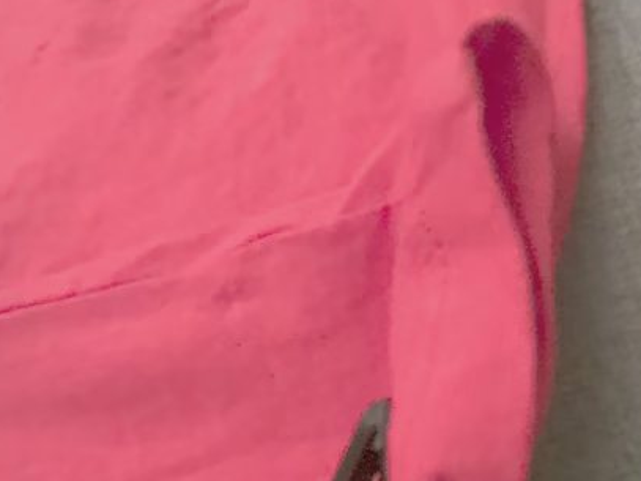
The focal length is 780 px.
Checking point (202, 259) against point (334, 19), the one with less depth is point (202, 259).
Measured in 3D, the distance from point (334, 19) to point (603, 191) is six centimetres.
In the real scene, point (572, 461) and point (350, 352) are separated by three centimetres, point to point.
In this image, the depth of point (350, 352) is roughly eleven centimetres.
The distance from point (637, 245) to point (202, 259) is seven centimetres.
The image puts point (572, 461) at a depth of nine centimetres.
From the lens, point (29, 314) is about fourteen centimetres away.
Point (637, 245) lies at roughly ten centimetres from the camera.
